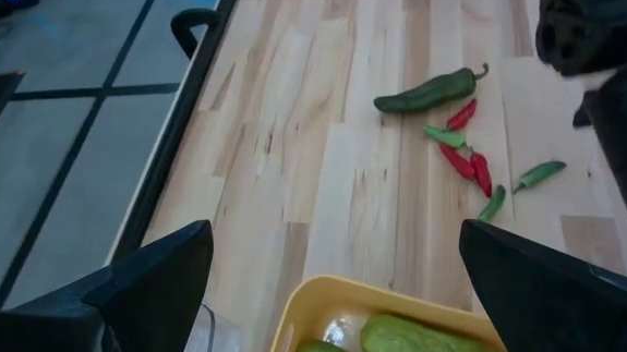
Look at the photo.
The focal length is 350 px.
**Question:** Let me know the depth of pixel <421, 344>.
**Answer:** 30.5cm.

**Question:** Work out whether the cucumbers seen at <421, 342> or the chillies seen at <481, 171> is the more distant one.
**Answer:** The chillies.

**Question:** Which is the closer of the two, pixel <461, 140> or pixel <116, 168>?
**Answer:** Pixel <461, 140>.

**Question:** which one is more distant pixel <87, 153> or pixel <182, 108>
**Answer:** Pixel <87, 153>.

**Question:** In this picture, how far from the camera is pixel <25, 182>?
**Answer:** 183.9cm.

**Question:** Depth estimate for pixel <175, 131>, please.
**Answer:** 53.3cm.

